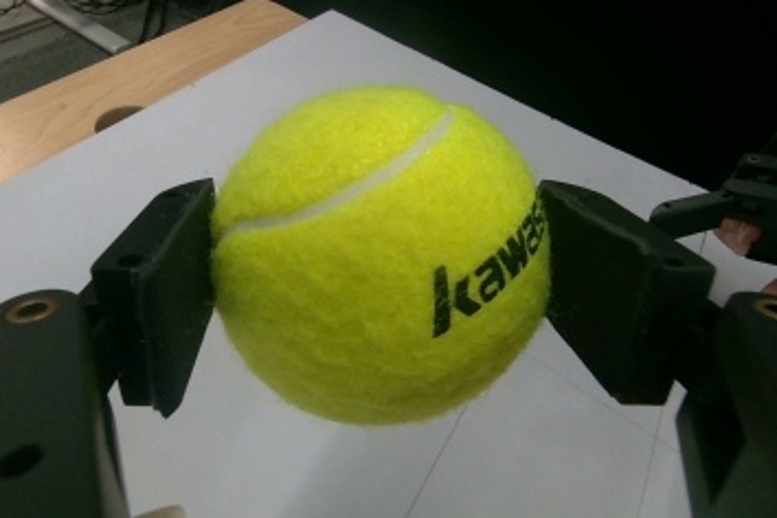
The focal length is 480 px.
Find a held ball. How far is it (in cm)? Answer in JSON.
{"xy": [378, 255], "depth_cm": 6.2}
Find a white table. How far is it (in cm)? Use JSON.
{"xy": [44, 222], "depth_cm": 28.1}
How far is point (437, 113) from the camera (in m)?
0.07
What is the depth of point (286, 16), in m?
0.52
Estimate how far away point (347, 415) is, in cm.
7.6
